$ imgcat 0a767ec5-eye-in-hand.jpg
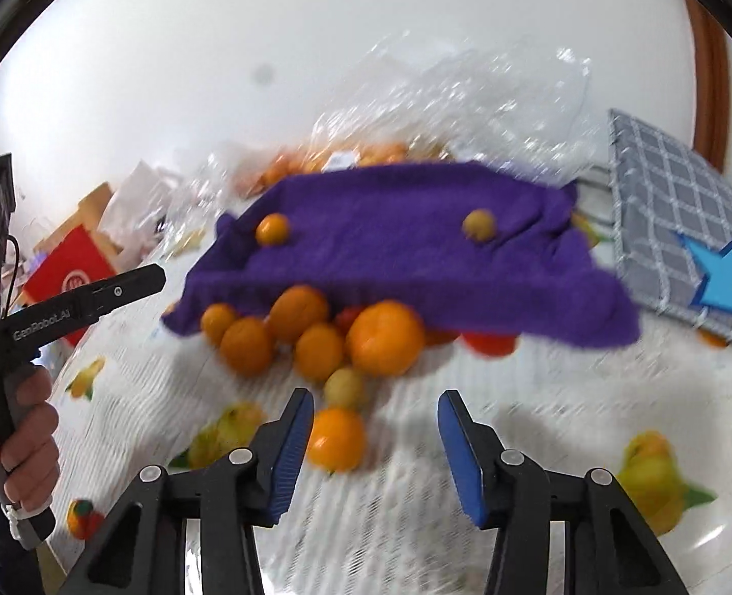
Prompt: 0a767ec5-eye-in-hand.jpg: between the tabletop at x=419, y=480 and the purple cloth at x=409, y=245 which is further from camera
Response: The purple cloth

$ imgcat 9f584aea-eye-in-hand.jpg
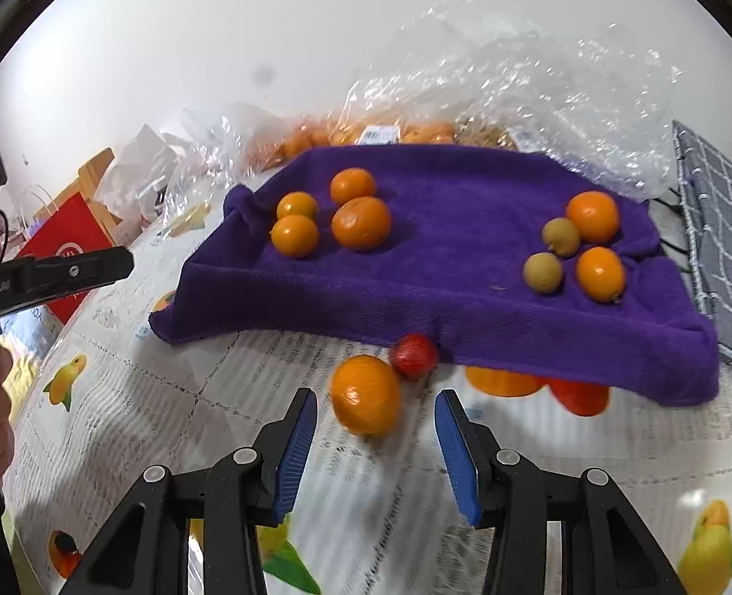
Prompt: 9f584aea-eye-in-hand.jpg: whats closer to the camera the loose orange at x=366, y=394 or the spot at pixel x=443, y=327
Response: The loose orange at x=366, y=394

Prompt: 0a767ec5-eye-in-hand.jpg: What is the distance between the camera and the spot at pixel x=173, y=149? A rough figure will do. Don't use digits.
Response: Sixty centimetres

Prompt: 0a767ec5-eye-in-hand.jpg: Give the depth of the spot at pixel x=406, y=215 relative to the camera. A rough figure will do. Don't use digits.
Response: Thirty-one centimetres

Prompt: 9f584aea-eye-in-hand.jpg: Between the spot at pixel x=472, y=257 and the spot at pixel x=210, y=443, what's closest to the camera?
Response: The spot at pixel x=210, y=443

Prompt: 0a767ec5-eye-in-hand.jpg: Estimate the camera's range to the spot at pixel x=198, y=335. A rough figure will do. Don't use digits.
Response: Twenty-five centimetres

